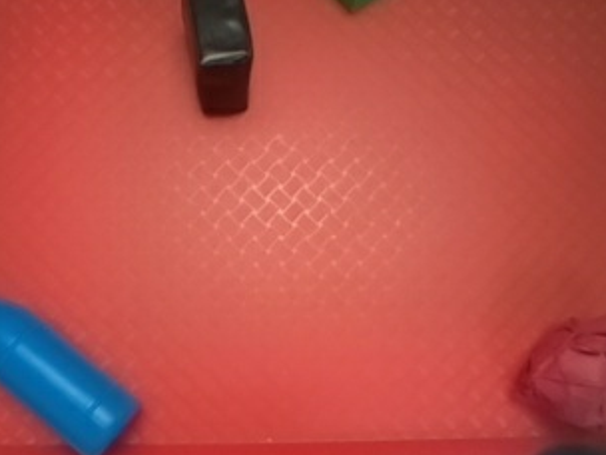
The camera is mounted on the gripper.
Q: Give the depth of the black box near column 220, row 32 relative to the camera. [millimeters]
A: About 267 mm.
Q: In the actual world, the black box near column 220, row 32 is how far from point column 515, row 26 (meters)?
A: About 0.146 m.
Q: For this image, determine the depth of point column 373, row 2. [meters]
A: About 0.321 m.
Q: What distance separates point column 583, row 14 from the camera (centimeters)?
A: About 32.7 cm.
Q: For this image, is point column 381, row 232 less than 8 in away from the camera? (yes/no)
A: No.
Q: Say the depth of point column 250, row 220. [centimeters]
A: About 29.6 cm.
